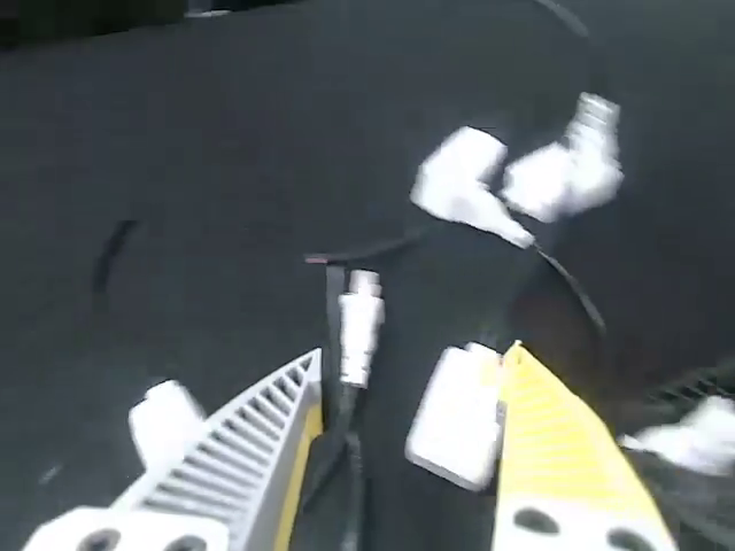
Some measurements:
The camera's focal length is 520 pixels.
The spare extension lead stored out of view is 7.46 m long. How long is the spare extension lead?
7.46 m
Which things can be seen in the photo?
Gripper fingers, white plug-like pieces, dark cables, dark surface
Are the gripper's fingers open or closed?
Open
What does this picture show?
A gripper with one grey and one yellow finger reaches over a dark surface scattered with white plug-like pieces and dark cables.
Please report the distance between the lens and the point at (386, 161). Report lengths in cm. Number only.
30.9
